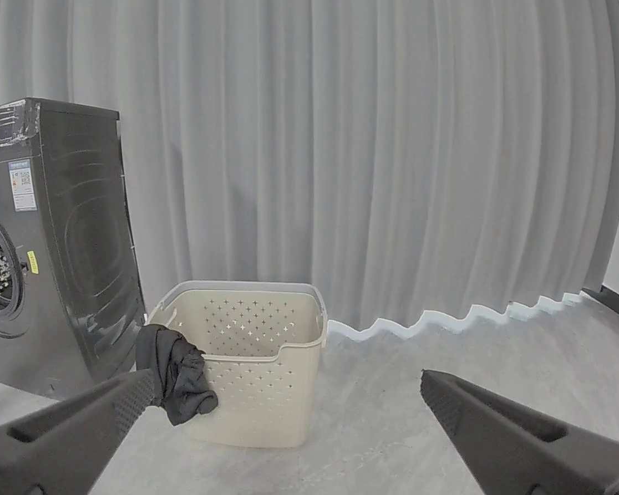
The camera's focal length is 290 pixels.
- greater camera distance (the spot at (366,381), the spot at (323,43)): spot at (366,381)
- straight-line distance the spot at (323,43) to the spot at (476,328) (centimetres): 124.1
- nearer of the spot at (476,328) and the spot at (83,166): spot at (83,166)
